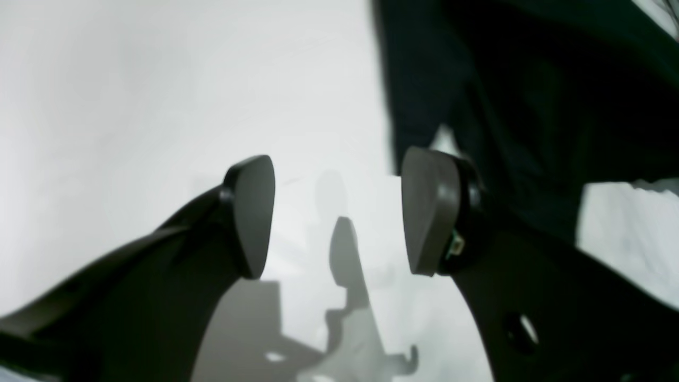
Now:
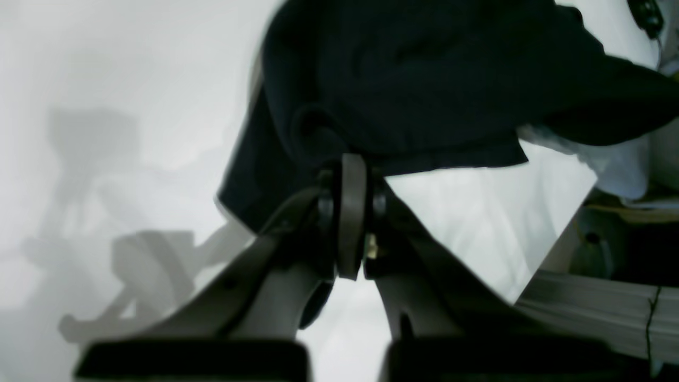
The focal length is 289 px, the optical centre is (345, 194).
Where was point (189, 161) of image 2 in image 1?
[61, 202]
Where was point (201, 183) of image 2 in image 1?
[63, 232]
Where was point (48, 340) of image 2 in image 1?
out of view
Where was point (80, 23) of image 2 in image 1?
[15, 49]
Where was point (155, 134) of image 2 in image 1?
[36, 165]
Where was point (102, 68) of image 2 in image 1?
[16, 91]
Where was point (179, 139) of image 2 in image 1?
[62, 174]
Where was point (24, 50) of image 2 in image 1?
out of view
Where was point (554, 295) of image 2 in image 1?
out of view
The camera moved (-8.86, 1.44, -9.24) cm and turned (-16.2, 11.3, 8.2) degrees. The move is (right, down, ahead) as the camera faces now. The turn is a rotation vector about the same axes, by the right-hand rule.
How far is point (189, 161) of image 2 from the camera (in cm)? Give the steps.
Same point in image 1: (61, 202)
Lens distortion: small
Without the rotation = (61, 202) rotated by (16.2, -11.3, -8.2) degrees = (-86, 168)
Shift in x = -86 - 189 = -275 px
Pixels from centre = -86 - 345 = -431 px
Depth = (focal length * move right - pixels from centre * move ahead) / shift = (289 * (-8.86) - (-431) * (-9.24)) / (-275) = (-2560.54 - 3982.44) / (-275) = -6542.98 / (-275) = 23.8 cm
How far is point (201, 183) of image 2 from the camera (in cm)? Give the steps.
Same point in image 1: (63, 232)
Lens distortion: small
Without the rotation = (63, 232) rotated by (16.2, -11.3, -8.2) degrees = (-63, 203)
Shift in x = -63 - 201 = -264 px
Pixels from centre = -63 - 345 = -408 px
Depth = (focal length * move right - pixels from centre * move ahead) / shift = (289 * (-8.86) - (-408) * (-9.24)) / (-264) = (-2560.54 - 3769.92) / (-264) = -6330.46 / (-264) = 24.0 cm
